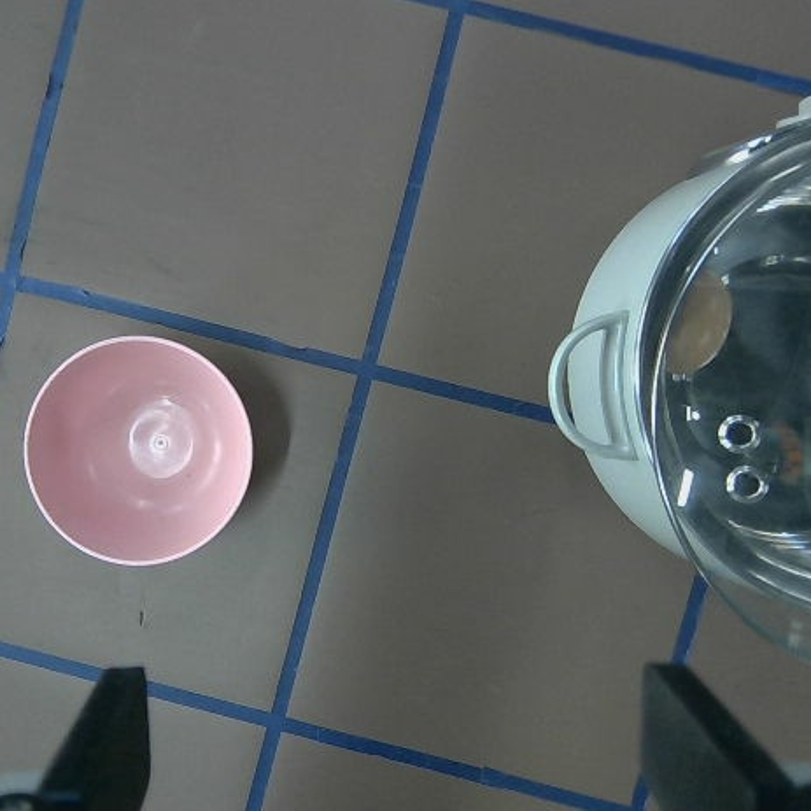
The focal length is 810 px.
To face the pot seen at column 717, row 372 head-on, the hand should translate 213 mm to the right and 37 mm up.
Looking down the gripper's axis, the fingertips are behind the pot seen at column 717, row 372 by 313 mm.
